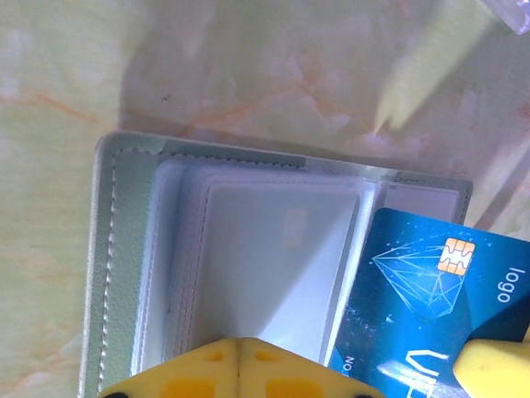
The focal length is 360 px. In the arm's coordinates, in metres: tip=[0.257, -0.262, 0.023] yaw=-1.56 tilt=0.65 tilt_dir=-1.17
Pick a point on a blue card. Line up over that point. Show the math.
Blue card: at (429, 305)
Going straight down, the gripper lands at: (236, 332)
Error right in the picture: about 0.067 m
Error up in the picture: about -0.005 m, ignoring height (the point only appears above the landing spot because of the viewpoint)
Picture right, in the arm's axes = (cos(yaw), sin(yaw)) = (cos(-1.56), sin(-1.56)) = (0.011, -1.000)
Picture up, in the arm's axes = (-sin(yaw), cos(yaw)) = (1.000, 0.011)
Move = error right * picture right + error up * picture up = 0.067 * (0.011, -1.000) + (-0.005) * (1.000, 0.011) = (-0.004, -0.067) m
New position = tip + move = (0.257, -0.262) + (-0.004, -0.067) = (0.253, -0.329) m
Distance to move = sqrt((-0.004)^2 + (-0.067)^2) = 0.067 m
Lined up before moving (within 0.02 m)? 0.067 >= 0.02, so no
